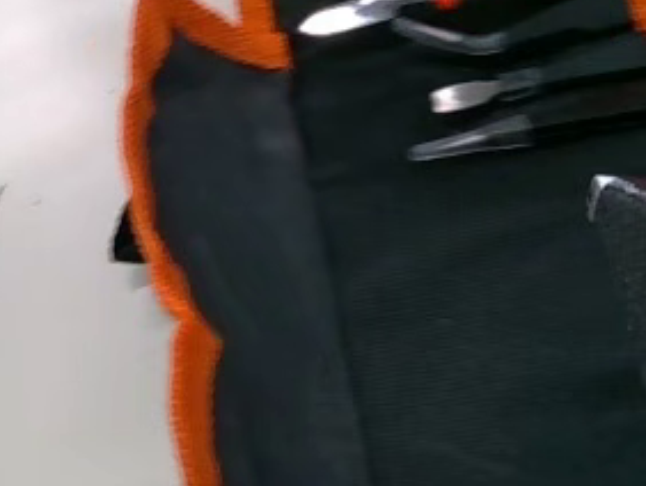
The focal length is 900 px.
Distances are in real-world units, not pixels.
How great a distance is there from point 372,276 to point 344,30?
0.216ft

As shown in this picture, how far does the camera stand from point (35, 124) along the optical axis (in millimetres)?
229

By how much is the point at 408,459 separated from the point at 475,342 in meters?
0.025

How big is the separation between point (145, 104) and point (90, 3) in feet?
0.271

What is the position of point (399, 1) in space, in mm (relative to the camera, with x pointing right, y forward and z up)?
(19, 215, 58)

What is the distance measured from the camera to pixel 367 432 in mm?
168

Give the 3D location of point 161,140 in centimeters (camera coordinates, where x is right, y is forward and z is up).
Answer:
(-3.4, 18.9, 2.2)

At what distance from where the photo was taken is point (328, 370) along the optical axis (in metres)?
0.175

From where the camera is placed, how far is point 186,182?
187mm

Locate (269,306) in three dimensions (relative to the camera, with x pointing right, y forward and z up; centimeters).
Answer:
(-1.1, 18.0, -1.2)

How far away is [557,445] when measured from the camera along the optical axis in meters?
0.163

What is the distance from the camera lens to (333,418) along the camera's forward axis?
0.170 meters

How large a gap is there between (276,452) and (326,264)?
0.131ft

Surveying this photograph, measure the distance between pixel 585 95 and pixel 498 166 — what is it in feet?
0.083

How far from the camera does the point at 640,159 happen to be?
0.625 ft

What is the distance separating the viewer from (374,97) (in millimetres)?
208

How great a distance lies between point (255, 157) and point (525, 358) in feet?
0.227

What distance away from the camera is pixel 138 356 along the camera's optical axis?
188 millimetres
